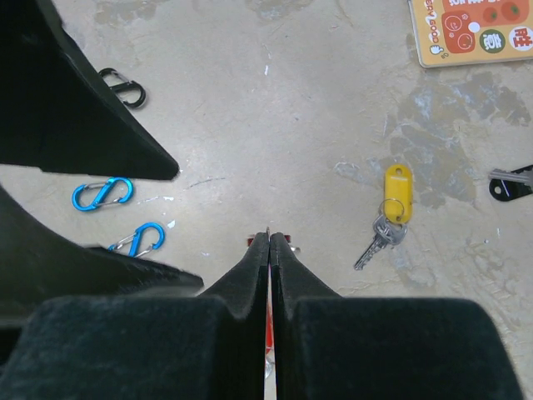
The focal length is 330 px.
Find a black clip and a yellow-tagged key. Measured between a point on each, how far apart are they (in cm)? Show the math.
Black clip: at (130, 85), depth ≈ 28.7 cm
Yellow-tagged key: at (398, 177), depth ≈ 26.4 cm
Offset across the image ≈ 24.2 cm
Depth offset = 28.7 − 26.4 = 2.3 cm
Total distance = √(offset across the image² + depth offset²) = √(24.2² + 2.3²) = 24.3 cm
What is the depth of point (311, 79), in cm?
28.6
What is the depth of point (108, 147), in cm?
13.9
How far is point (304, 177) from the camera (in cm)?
27.1
